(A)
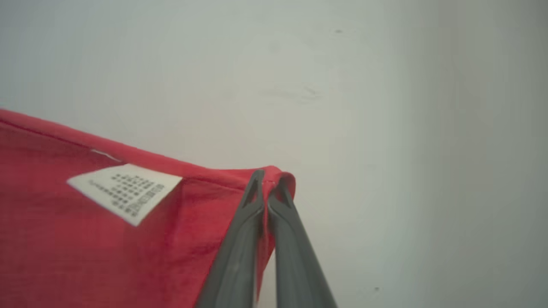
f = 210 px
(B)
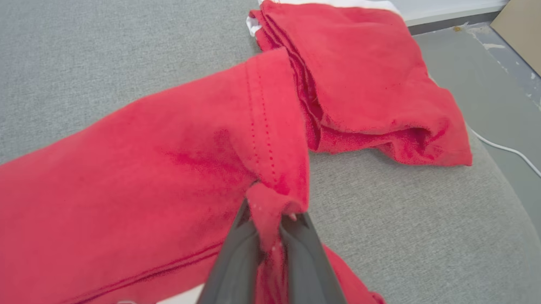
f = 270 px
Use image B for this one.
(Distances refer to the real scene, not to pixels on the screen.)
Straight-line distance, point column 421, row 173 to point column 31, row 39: 35.0 cm.
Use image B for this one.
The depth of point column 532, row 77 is 78.4 cm.
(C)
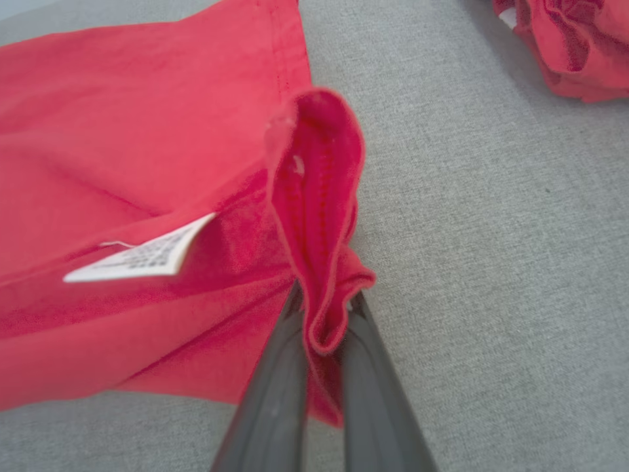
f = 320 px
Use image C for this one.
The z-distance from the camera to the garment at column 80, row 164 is 16.9 cm.
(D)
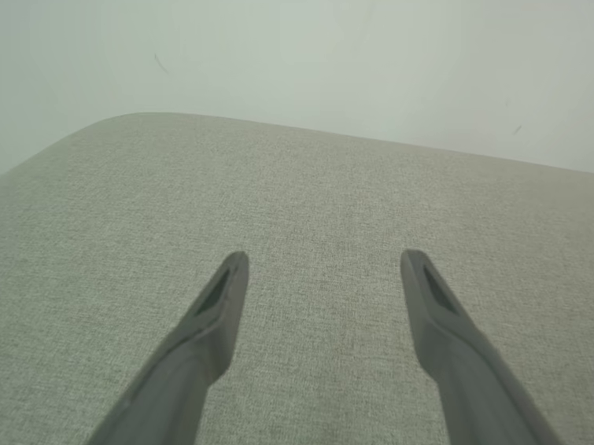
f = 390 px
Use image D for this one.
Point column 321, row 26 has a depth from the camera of 56.4 cm.
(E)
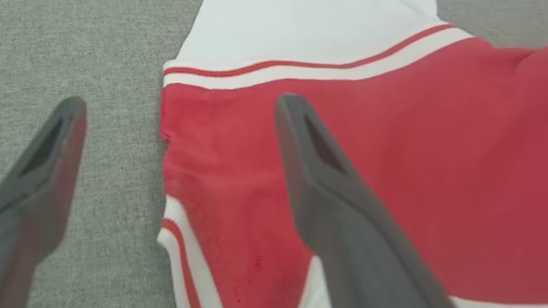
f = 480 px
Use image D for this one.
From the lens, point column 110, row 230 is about 26.6 cm away.
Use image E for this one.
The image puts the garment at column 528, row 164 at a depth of 22.5 cm.
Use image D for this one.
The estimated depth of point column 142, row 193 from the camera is 30.6 cm.
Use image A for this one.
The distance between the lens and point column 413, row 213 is 32.6 cm.
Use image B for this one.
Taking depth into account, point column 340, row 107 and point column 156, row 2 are 22.8 cm apart.
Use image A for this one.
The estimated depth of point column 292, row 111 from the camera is 33.4 cm.
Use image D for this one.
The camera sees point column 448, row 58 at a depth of 56.0 cm.
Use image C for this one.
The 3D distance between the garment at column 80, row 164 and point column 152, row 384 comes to 11.6 cm.
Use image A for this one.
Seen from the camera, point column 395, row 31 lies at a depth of 34.2 cm.
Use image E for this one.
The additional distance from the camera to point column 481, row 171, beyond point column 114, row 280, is 6.4 cm.
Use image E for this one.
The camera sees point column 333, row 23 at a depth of 24.6 cm.
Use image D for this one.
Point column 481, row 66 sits 55.8 cm from the camera.
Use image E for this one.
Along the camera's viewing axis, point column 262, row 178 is 17.8 cm out.
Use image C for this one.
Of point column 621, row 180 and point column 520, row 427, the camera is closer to point column 520, row 427.
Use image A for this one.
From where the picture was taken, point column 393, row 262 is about 32.3 cm away.
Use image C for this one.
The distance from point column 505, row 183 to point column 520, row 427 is 10.4 cm.
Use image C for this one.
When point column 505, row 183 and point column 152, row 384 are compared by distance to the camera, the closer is point column 152, row 384.
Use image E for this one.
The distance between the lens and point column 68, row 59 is 19.3 cm.
